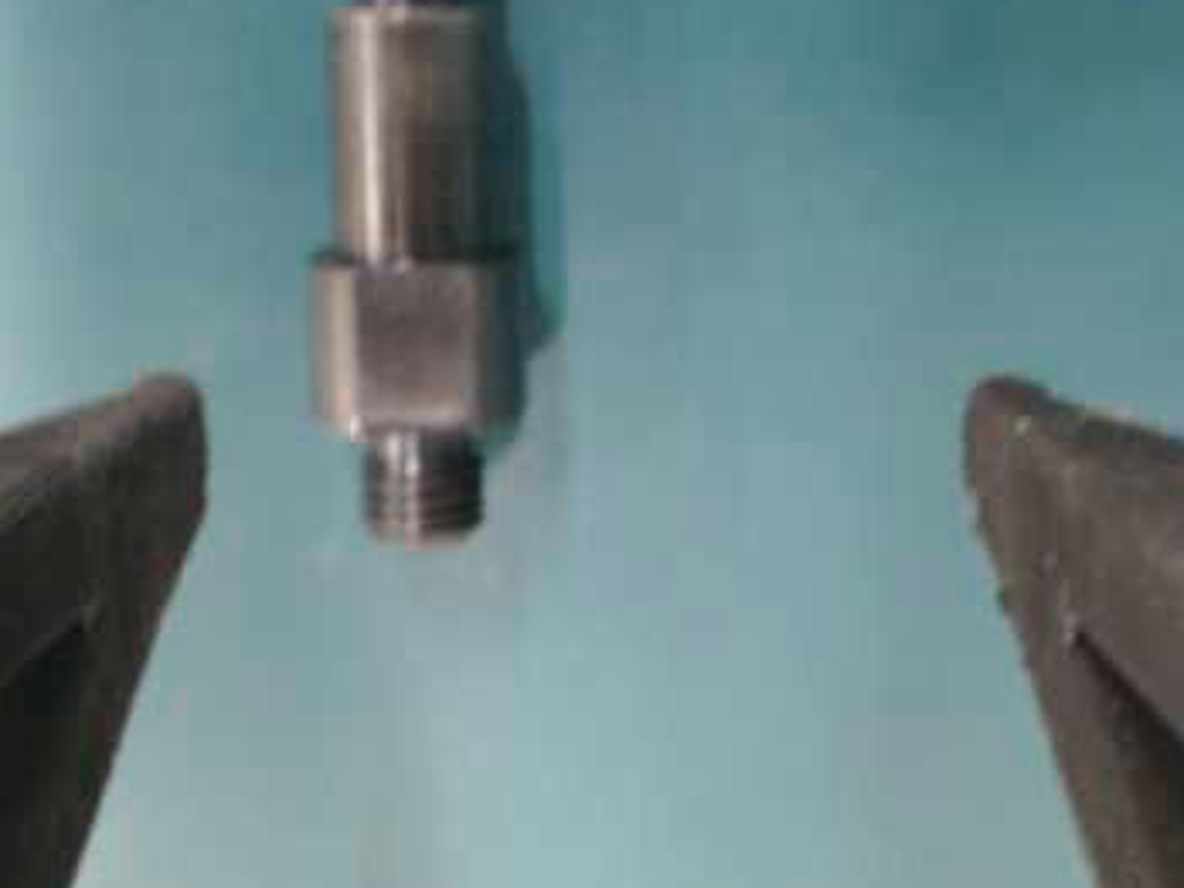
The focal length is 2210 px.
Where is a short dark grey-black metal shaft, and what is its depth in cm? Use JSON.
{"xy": [413, 284], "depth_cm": 20.9}
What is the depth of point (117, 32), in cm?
21.0
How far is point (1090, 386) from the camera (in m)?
0.232
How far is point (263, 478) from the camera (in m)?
0.223
